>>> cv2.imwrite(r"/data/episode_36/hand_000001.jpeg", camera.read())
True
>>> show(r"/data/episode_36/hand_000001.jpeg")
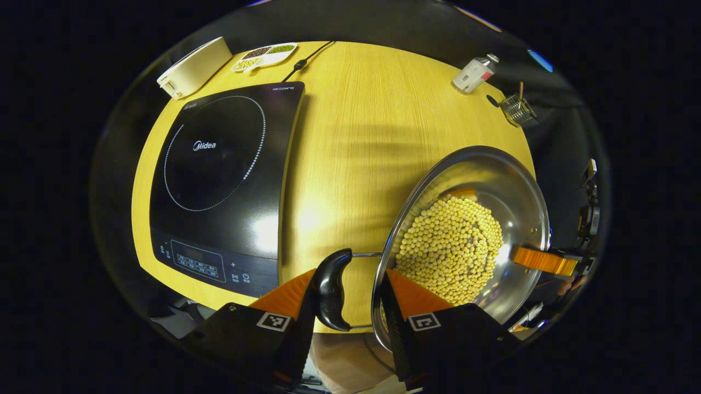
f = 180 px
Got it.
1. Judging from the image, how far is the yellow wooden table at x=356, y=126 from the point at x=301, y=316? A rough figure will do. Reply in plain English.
The direct distance between the yellow wooden table at x=356, y=126 and the point at x=301, y=316 works out to 0.21m.
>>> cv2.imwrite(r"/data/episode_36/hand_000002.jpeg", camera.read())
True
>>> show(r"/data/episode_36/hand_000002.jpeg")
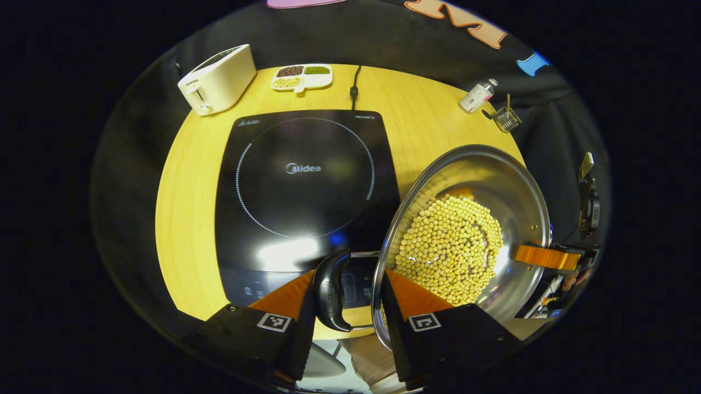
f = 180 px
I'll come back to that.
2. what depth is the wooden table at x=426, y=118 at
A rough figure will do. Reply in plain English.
Relative to the camera, the wooden table at x=426, y=118 sits at a depth of 0.27m.
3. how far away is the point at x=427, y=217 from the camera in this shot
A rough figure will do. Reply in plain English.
The depth of the point at x=427, y=217 is 0.18m.
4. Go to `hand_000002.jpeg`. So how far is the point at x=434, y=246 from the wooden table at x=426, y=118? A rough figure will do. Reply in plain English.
The Euclidean distance from the point at x=434, y=246 to the wooden table at x=426, y=118 measures 0.26m.
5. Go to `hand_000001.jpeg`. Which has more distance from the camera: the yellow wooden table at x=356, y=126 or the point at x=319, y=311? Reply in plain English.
For the point at x=319, y=311 versus the yellow wooden table at x=356, y=126, the deeper object is the yellow wooden table at x=356, y=126.
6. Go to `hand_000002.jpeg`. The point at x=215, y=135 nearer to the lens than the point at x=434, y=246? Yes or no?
no
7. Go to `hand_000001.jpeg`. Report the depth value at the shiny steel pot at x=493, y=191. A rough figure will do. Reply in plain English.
The range from the camera to the shiny steel pot at x=493, y=191 is 0.17m.
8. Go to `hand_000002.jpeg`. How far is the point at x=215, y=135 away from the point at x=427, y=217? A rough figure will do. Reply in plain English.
Between the point at x=215, y=135 and the point at x=427, y=217, the distance is 0.35m.
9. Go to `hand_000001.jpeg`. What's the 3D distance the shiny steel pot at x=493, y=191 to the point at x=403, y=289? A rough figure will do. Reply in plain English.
The distance of the shiny steel pot at x=493, y=191 from the point at x=403, y=289 is about 0.18m.
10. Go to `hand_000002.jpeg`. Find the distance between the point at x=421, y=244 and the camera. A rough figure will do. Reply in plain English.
As far as I can tell, the point at x=421, y=244 is 0.17m from the camera.
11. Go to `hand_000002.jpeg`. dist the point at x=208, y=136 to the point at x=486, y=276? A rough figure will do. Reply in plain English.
From the point at x=208, y=136 to the point at x=486, y=276 it is 0.50m.
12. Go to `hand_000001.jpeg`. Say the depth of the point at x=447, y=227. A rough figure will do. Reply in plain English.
The distance between the lens and the point at x=447, y=227 is 0.17m.
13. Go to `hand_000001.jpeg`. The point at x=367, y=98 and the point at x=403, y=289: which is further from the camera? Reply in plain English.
Of the point at x=367, y=98 and the point at x=403, y=289, the camera is farther from the point at x=367, y=98.
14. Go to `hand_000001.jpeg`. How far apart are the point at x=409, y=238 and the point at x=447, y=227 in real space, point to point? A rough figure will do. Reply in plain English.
Going straight from the point at x=409, y=238 to the point at x=447, y=227 covers 0.05m.
